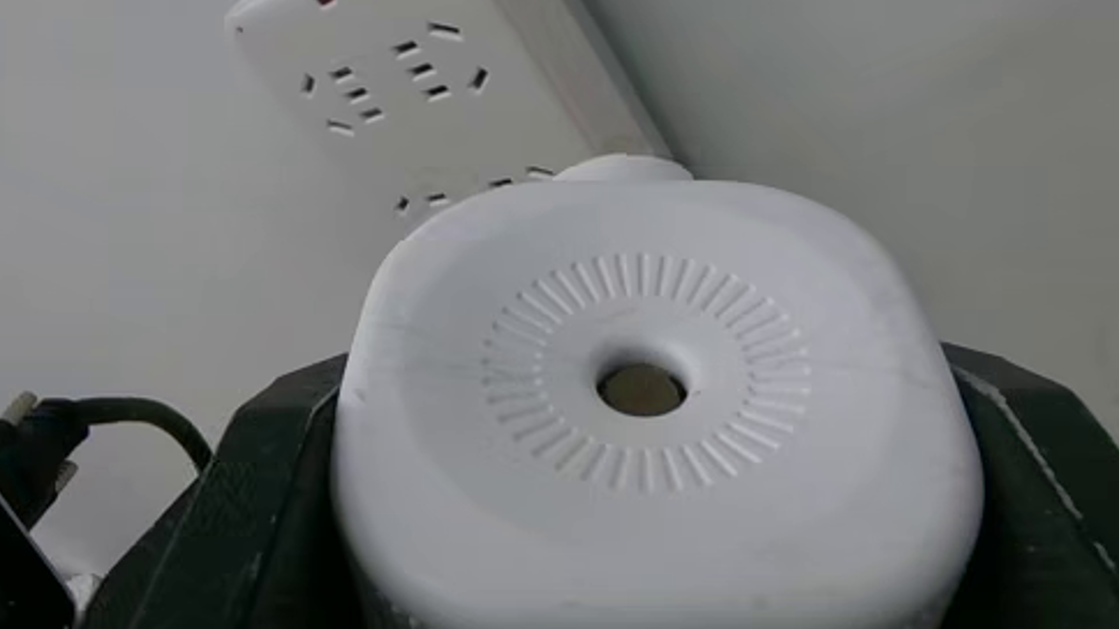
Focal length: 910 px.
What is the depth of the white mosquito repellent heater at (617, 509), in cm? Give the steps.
Actual span ≈ 5.1 cm
Opposite edges: (359, 576), (966, 419)
Span in the image = sqrt((966 - 359)^2 + (576 - 419)^2) = 627 px
Depth = focal length * actual span / span in the image = 910 * 5.1 / 627 = 7.4 cm
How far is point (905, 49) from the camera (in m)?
0.21
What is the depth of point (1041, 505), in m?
0.07
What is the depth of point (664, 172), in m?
0.11
